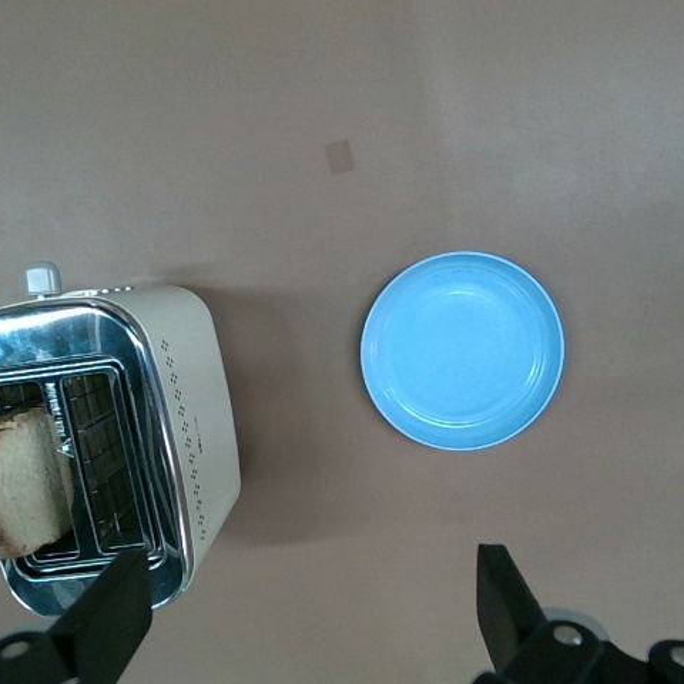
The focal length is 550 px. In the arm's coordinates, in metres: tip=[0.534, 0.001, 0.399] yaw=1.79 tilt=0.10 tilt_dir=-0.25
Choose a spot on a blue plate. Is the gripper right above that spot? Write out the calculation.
Blue plate: pixel (463, 334)
Spot straight below the gripper: (360, 339)
Offset right in the image ≈ 0.104 m
Offset up in the image ≈ 0.002 m
Image right, in the arm's axes = (cos(yaw), sin(yaw)) = (cos(1.79), sin(1.79)) = (-0.217, 0.976)
Image up, in the arm's axes = (-sin(yaw), cos(yaw)) = (-0.976, -0.217)
Move = offset right × image right + offset up × image up = 0.104 × (-0.217, 0.976) + 0.002 × (-0.976, -0.217) = (-0.025, 0.101) m
Target = tip + move = (0.534, 0.001) + (-0.025, 0.101) = (0.509, 0.102) m
Distance to move = √((-0.025)² + 0.101²) = 0.104 m
Lined up (within 0.02 m)? 0.104 ≥ 0.02, so no
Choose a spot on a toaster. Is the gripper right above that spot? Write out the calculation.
Toaster: pixel (121, 362)
Spot straight below the gripper: (360, 339)
Offset right in the image ≈ -0.164 m
Offset up in the image ≈ 0.013 m, ignoring height (the point only appears below the landing spot because of the viewpoint)
Image right, in the arm's axes = (cos(yaw), sin(yaw)) = (cos(1.79), sin(1.79)) = (-0.217, 0.976)
Image up, in the arm's axes = (-sin(yaw), cos(yaw)) = (-0.976, -0.217)
Move = offset right × image right + offset up × image up = -0.164 × (-0.217, 0.976) + 0.013 × (-0.976, -0.217) = (0.023, -0.163) m
Target = tip + move = (0.534, 0.001) + (0.023, -0.163) = (0.557, -0.162) m
Distance to move = √(0.023² + (-0.163)²) = 0.165 m
Lined up (within 0.02 m)? 0.165 ≥ 0.02, so no
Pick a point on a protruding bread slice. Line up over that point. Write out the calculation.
Protruding bread slice: pixel (16, 478)
Spot straight below the gripper: (360, 339)
Offset right in the image ≈ -0.238 m
Offset up in the image ≈ -0.064 m
Image right, in the arm's axes = (cos(yaw), sin(yaw)) = (cos(1.79), sin(1.79)) = (-0.217, 0.976)
Image up, in the arm's axes = (-sin(yaw), cos(yaw)) = (-0.976, -0.217)
Move = offset right × image right + offset up × image up = -0.238 × (-0.217, 0.976) + (-0.064) × (-0.976, -0.217) = (0.114, -0.218) m
Target = tip + move = (0.534, 0.001) + (0.114, -0.218) = (0.648, -0.217) m
Distance to move = √(0.114² + (-0.218)²) = 0.246 m
Lined up before the move (within 0.02 m)? 0.246 ≥ 0.02, so no
